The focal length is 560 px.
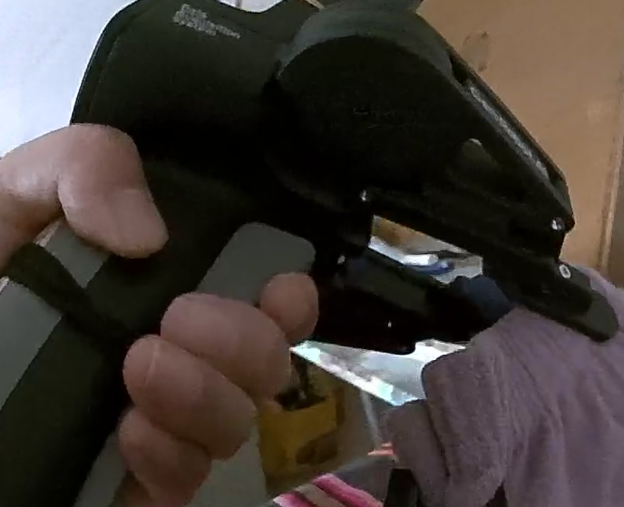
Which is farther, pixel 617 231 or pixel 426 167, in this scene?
pixel 617 231

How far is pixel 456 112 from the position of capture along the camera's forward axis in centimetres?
11.5

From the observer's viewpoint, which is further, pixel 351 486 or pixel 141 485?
pixel 351 486

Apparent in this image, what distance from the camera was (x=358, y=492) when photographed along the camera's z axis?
303 millimetres

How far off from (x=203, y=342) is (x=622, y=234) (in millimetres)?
1222

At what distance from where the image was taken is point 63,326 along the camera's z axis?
0.090 m

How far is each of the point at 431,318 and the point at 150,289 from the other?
0.385ft

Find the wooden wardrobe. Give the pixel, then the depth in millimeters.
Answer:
(545,15), 1108 millimeters

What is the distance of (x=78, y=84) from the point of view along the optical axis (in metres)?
1.246

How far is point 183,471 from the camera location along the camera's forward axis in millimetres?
89

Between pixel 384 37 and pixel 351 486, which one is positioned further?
pixel 351 486

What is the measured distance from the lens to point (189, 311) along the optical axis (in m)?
0.099

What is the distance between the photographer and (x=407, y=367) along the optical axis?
706 mm

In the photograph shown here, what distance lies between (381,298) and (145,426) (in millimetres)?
114

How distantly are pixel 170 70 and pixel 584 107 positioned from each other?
116.5 centimetres

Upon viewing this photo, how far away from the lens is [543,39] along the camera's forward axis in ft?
3.692

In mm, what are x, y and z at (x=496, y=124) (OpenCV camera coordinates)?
(40, -30, 121)

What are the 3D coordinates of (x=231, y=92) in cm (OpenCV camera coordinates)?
(-1.7, -3.1, 10.7)

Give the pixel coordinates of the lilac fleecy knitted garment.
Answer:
(599, 441)
